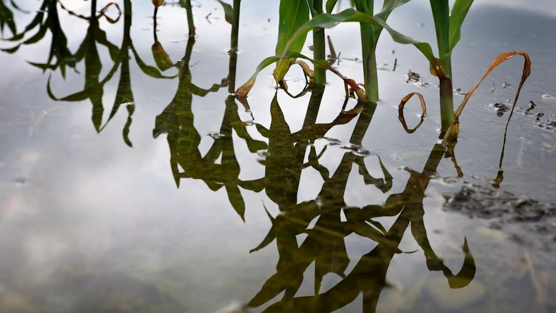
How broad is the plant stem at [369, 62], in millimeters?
22mm.

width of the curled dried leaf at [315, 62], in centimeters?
2.7cm.

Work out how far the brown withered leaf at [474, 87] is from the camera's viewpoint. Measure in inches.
36.9in.

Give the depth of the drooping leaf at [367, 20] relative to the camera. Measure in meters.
0.877m.

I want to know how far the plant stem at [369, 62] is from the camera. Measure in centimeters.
106.5cm.

